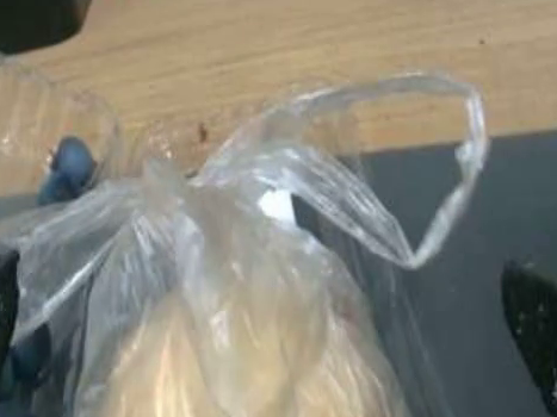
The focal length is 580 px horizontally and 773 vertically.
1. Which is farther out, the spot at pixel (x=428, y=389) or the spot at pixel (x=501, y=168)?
spot at pixel (x=501, y=168)
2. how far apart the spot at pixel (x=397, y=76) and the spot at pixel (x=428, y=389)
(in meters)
0.151
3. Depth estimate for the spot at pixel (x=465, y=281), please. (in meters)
0.221
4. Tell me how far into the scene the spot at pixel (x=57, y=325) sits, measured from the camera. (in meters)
0.201
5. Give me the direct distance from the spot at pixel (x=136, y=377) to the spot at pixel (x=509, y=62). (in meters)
0.258
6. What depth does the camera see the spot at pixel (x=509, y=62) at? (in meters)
0.323
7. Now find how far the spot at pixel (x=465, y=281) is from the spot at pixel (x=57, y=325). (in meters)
0.150
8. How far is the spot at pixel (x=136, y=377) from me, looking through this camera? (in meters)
0.137
